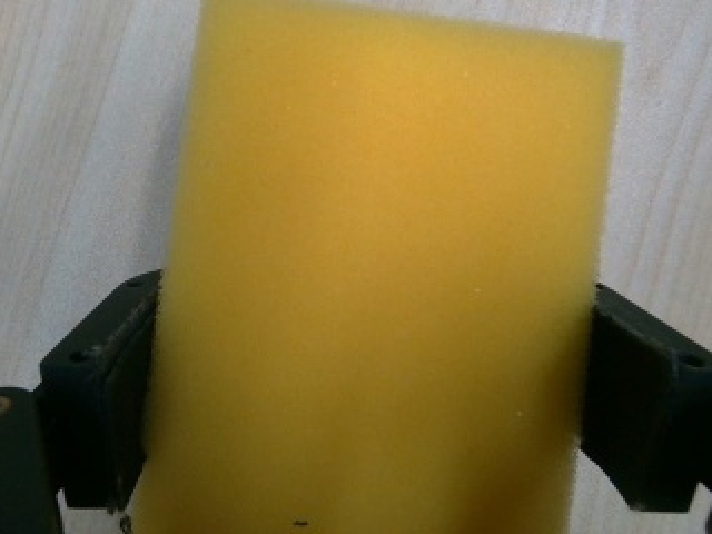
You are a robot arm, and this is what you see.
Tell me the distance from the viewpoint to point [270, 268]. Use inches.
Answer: 2.6
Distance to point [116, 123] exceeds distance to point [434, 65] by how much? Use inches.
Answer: 1.5
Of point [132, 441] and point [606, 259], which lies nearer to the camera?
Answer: point [132, 441]
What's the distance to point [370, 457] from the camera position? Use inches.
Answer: 2.8
